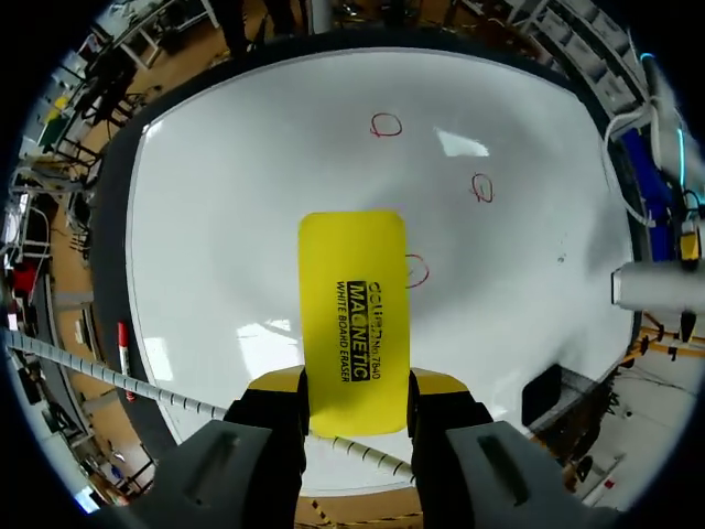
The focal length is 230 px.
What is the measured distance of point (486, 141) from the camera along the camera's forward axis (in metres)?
0.211

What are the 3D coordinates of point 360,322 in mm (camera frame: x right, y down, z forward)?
(1, 21, 91)

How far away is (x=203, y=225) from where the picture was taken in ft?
0.667

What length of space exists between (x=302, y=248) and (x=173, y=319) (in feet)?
0.741

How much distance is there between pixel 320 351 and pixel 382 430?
0.048m

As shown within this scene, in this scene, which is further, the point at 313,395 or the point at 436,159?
the point at 436,159

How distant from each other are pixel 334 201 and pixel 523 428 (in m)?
0.379

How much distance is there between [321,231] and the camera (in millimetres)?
95

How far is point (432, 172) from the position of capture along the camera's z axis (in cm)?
20.8

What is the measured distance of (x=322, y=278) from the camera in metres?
0.093

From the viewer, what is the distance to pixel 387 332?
0.300 feet

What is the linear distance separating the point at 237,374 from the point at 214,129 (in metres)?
0.286

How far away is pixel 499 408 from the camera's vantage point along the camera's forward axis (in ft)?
0.669

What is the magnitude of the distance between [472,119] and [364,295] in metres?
0.261

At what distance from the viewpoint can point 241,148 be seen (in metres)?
0.206

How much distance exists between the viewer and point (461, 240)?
0.680 feet

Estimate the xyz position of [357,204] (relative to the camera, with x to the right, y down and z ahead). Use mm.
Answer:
(-1, -60, 206)

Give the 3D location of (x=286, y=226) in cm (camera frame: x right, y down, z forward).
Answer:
(-6.6, -4.0, 20.5)

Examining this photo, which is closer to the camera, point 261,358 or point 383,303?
point 383,303

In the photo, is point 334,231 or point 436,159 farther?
point 436,159

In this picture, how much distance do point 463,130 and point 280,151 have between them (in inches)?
7.98
